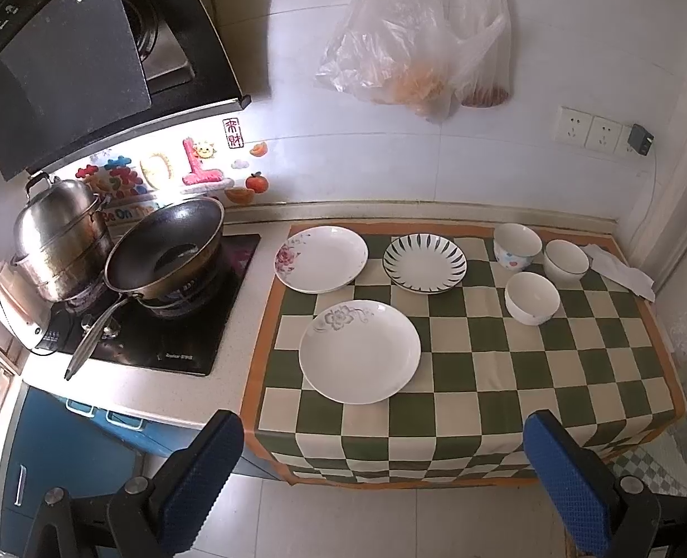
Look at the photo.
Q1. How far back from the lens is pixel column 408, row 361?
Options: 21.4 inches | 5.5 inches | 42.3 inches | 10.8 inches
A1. 21.4 inches

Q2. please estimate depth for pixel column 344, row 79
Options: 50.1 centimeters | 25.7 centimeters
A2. 50.1 centimeters

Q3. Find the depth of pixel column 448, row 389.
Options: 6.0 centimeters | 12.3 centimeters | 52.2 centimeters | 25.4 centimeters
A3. 52.2 centimeters

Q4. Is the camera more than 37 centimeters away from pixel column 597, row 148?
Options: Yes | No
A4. Yes

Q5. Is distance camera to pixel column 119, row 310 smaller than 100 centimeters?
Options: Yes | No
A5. Yes

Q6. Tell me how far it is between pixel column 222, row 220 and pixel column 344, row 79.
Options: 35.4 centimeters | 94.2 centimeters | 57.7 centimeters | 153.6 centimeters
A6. 35.4 centimeters

